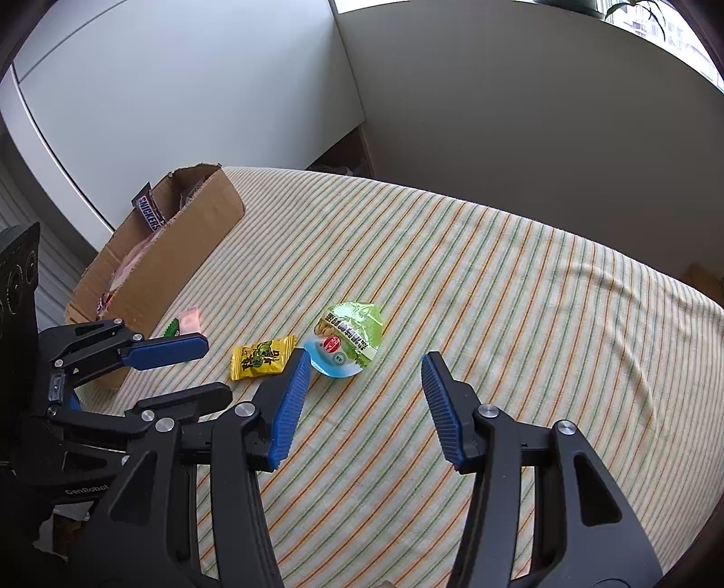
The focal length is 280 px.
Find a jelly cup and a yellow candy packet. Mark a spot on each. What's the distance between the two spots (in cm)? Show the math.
Jelly cup: at (347, 337), depth ≈ 15.0 cm
Yellow candy packet: at (261, 358), depth ≈ 16.6 cm
Offset in the image plane ≈ 5.9 cm
Depth offset = 16.6 - 15.0 = 1.6 cm
Distance = √(offset in the image plane² + depth offset²) = √(5.9² + 1.6²) = 6.1 cm
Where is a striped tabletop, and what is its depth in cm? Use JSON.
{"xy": [521, 290], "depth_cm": 15.8}
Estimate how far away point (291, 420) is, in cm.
8.4
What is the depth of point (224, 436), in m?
0.061
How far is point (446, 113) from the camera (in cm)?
51.2
